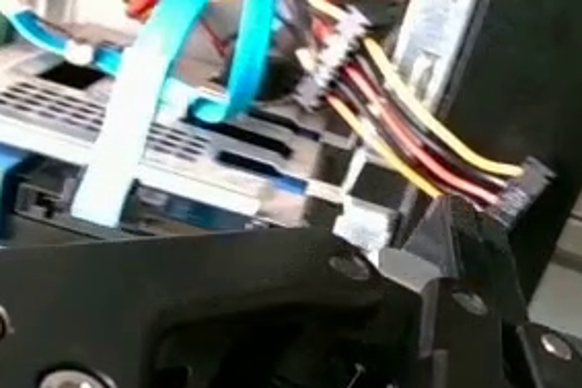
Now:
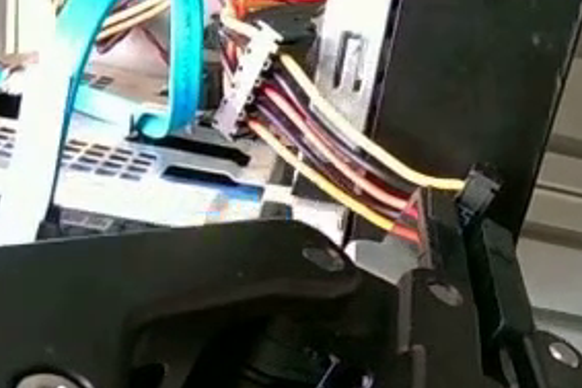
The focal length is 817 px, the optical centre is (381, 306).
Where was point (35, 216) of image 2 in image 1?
[121, 188]
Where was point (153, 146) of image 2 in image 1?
[205, 130]
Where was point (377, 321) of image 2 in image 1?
moved
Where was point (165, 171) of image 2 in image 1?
[217, 155]
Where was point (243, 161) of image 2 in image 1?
[287, 154]
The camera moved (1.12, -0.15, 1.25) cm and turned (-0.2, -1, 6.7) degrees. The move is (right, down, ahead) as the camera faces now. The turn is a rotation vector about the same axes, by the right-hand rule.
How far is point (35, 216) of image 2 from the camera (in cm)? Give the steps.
Same point in image 1: (121, 188)
Lens distortion: small
Without the rotation = (121, 188) rotated by (0.2, 1, -6.7) degrees = (124, 216)
Shift in x = 124 - 35 = 89 px
Pixels from centre = 124 - 381 = -257 px
Depth = (focal length · move right - pixels from centre · move ahead) / shift = (817 · 1.12 - (-257) · 1.25) / 89 = (915.04 - (-321.25)) / 89 = 1236.29 / 89 = 13.9 cm
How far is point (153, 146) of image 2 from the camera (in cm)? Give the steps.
Same point in image 1: (205, 130)
Lens distortion: small
Without the rotation = (205, 130) rotated by (0.2, 1, -6.7) degrees = (200, 149)
Shift in x = 200 - 153 = 47 px
Pixels from centre = 200 - 381 = -181 px
Depth = (focal length · move right - pixels from centre · move ahead) / shift = (817 · 1.12 - (-181) · 1.25) / 47 = (915.04 - (-226.25)) / 47 = 1141.29 / 47 = 24.3 cm
